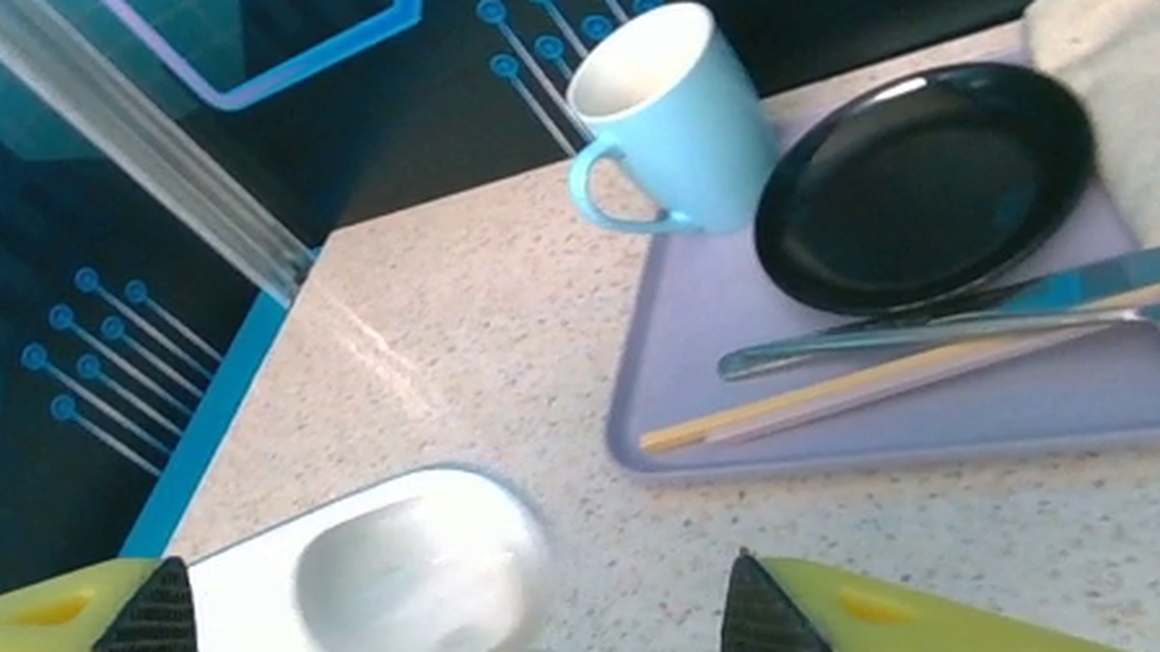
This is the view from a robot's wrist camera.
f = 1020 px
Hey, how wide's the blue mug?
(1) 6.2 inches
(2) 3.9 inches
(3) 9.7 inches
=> 2
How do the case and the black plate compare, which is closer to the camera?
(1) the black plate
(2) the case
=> 2
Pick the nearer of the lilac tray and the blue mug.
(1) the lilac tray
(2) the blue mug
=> 1
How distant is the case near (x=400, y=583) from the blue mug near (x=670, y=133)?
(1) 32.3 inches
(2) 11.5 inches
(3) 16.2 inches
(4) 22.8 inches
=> 3
